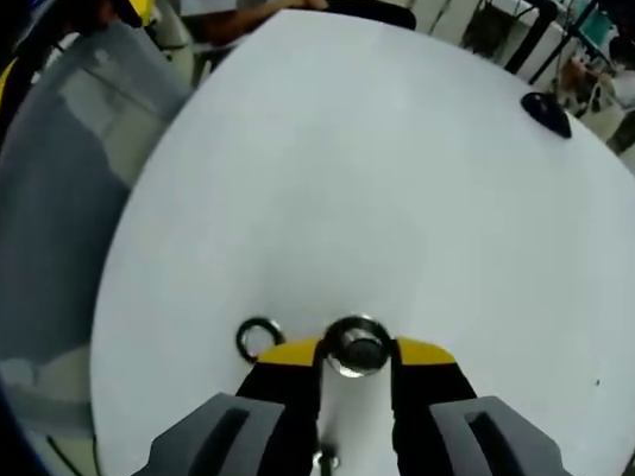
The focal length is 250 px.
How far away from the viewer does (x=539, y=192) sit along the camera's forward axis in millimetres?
197

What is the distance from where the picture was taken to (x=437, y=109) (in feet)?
0.741

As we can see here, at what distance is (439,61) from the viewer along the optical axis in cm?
25.7

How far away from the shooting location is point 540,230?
183 millimetres

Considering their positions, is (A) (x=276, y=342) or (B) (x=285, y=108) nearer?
(A) (x=276, y=342)

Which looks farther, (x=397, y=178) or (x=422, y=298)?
(x=397, y=178)

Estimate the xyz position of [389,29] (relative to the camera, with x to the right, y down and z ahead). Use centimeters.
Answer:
(10.1, -32.9, 28.2)

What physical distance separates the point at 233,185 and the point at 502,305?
0.248 metres

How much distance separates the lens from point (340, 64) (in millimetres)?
246

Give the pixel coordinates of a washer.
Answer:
(358, 324)

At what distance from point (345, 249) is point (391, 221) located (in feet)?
0.142

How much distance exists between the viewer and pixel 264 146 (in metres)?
0.210

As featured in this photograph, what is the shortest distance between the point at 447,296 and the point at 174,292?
21.3 cm

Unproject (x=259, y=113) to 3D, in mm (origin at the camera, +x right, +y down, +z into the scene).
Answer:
(-60, -121, 222)

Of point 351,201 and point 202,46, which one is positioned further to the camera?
point 202,46

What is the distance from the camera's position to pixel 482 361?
0.153 m

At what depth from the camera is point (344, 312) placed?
0.169 meters

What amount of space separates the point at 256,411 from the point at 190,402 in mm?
151
